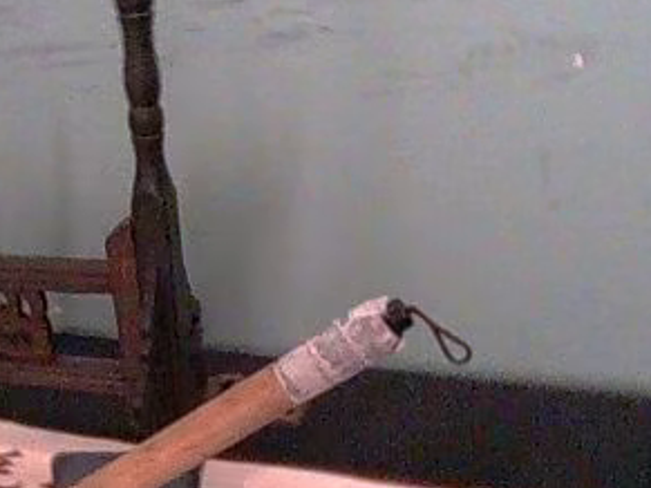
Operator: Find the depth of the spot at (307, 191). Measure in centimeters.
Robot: It's about 42.7cm away.
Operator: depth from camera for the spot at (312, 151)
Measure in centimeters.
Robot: It's about 41.7cm away.
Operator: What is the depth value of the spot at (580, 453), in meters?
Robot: Somewhere near 0.391m.
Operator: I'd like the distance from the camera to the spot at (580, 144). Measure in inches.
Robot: It's roughly 15.4in from the lens.
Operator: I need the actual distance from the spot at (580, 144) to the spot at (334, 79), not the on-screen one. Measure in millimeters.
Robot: The distance is about 108mm.
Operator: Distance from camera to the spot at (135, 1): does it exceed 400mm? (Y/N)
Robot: N
